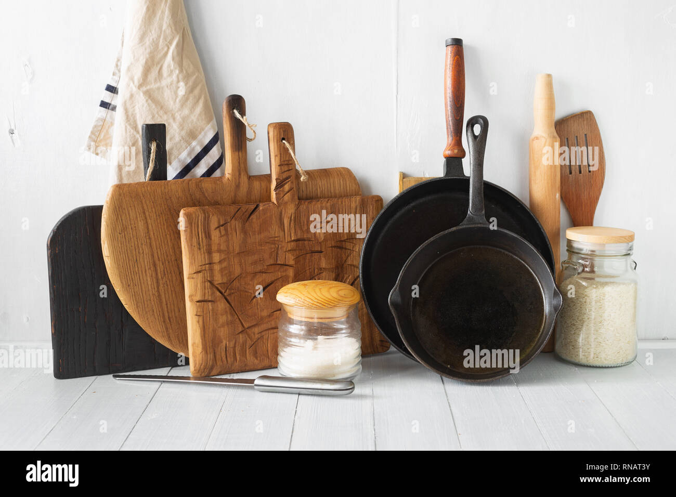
Operator: need width of the slotted wooden spatula @ (581,166)
Robot: 0.06 m
Operator: Edge to edge, how wide is the wooden rolling pin?
Robot: 0.04 m
Operator: Grasp planning: width of the cast iron skillet @ (434,211)?
Robot: 0.23 m
Operator: Report the longest visible dimension of the wooden jar lid @ (317,299).
Robot: 0.11 m
Operator: How long is it, the wooden rolling pin?
Robot: 0.38 m
Operator: Where along the depth axis is the wooden jar lid @ (317,299), counting from the camera?
Robot: 1.17 m
